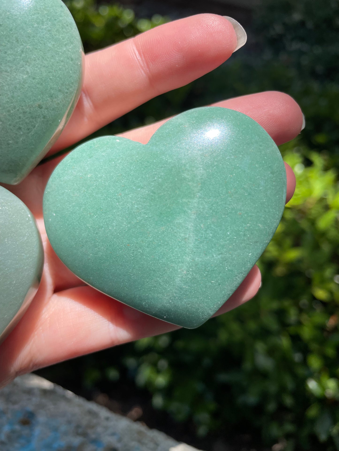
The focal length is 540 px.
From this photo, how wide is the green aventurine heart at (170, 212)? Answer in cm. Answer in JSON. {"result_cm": 6.8}
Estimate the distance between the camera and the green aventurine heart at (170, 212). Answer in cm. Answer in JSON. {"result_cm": 15.2}
